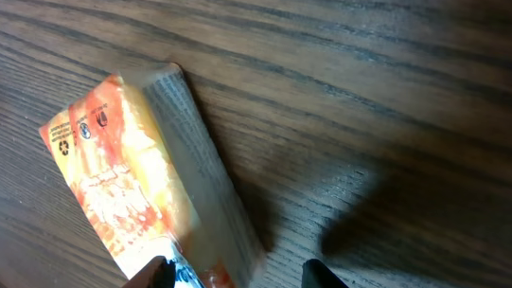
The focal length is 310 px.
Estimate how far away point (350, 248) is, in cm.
9.2
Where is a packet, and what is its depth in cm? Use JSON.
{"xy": [128, 141], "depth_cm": 7.8}
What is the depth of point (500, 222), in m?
0.068
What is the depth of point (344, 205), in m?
0.086
